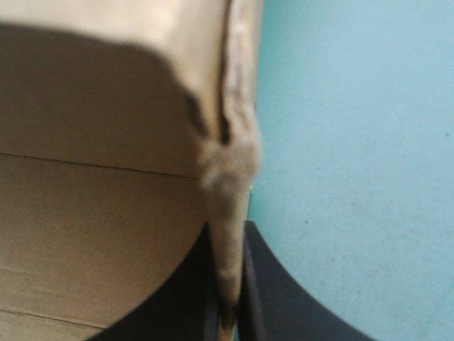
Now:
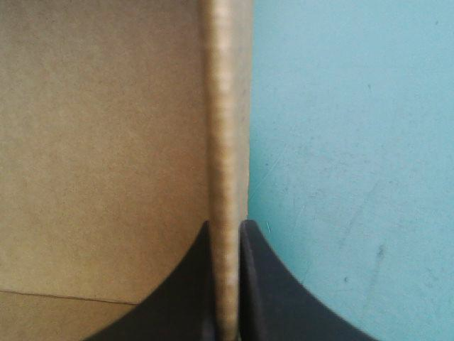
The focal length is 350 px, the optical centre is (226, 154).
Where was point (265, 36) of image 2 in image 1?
[310, 67]
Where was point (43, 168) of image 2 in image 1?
out of view
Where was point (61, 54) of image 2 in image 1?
out of view
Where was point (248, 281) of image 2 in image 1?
on the gripper
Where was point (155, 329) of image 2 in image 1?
on the gripper
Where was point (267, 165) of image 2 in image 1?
[305, 222]
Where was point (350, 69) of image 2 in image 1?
[419, 112]
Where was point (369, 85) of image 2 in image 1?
[444, 133]
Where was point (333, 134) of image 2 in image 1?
[399, 190]
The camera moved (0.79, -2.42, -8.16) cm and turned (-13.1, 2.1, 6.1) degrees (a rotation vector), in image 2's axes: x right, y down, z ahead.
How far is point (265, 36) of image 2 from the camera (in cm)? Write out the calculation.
Match in image 1: (310, 67)
Lens distortion: small
Corrected for the turn = (310, 67) rotated by (13.1, -2.1, -6.1) degrees = (289, -32)
Disparity in y = -32 - 36 = -68 px
Pixels from centre = -32 - 154 = -186 px
Depth = (focal length * move down - pixels from centre * move ahead) / disparity = (350 * (-2.42) - (-186) * (-8.16)) / (-68) = (-847 - 1517.76) / (-68) = -2364.76 / (-68) = 34.8 cm
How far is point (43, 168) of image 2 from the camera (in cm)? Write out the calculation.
Match in image 1: out of view, so can't triangulate
Depth by eye ~ 17.8 cm
